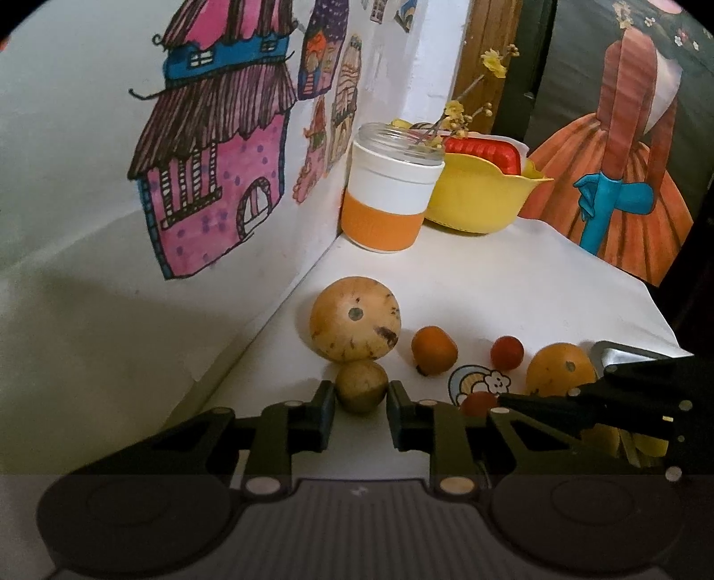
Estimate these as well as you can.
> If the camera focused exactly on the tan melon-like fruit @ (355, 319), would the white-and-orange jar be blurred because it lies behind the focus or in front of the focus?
Behind the focus
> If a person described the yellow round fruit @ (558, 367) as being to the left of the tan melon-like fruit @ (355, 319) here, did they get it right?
No
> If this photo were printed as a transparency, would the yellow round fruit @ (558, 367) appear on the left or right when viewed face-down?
Left
